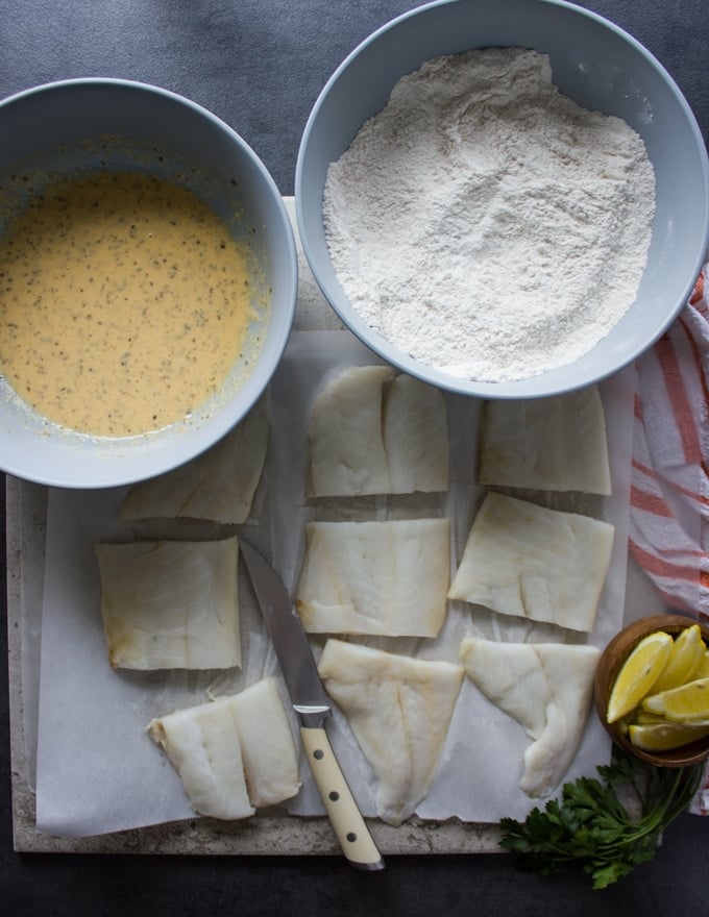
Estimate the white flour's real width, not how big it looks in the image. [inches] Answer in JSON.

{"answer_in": 7.5}

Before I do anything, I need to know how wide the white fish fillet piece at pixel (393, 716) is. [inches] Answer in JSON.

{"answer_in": 2.8}

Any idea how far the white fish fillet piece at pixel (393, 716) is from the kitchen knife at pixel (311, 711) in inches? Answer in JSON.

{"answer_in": 2.1}

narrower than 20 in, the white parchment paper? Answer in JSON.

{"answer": true}

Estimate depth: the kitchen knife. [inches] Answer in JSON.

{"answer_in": 29.9}

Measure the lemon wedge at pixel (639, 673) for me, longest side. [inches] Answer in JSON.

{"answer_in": 2.6}

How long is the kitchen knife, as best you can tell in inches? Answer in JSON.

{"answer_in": 8.8}

